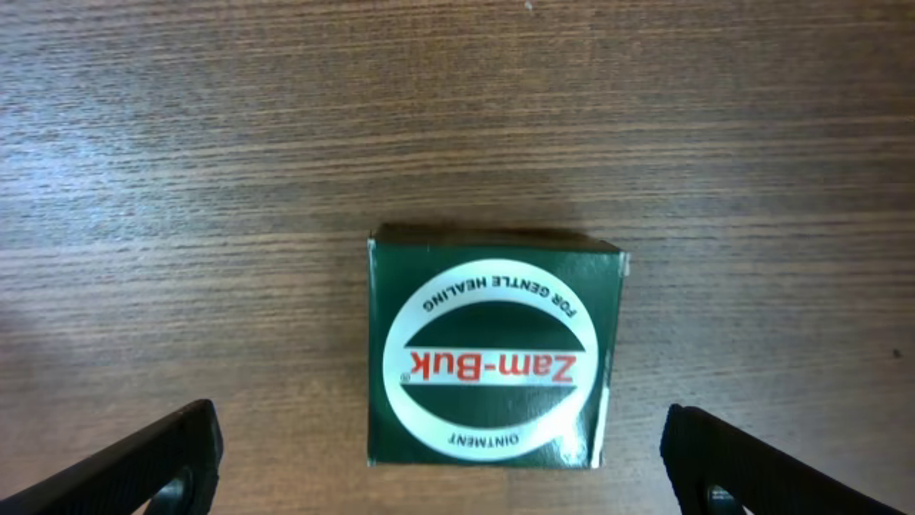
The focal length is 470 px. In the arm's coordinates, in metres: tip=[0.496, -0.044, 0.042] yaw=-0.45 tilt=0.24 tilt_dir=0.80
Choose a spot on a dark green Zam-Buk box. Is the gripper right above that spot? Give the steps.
Dark green Zam-Buk box: at (493, 309)
Where the gripper would land: (445, 370)
Gap right in the image ≈ 0.012 m
Gap up in the image ≈ 0.016 m
Image right, in the arm's axes = (cos(yaw), sin(yaw)) = (cos(-0.45), sin(-0.45)) = (0.900, -0.435)
Image up, in the arm's axes = (-sin(yaw), cos(yaw)) = (0.435, 0.900)
Move = gap right × image right + gap up × image up = 0.012 × (0.900, -0.435) + 0.016 × (0.435, 0.900) = (0.018, 0.009) m
New position = tip + move = (0.496, -0.044) + (0.018, 0.009) = (0.514, -0.035) m
Length of the move = √(0.018² + 0.009²) = 0.02012 m
Lined up (within 0.02 m)? 0.02012 ≥ 0.02, so no
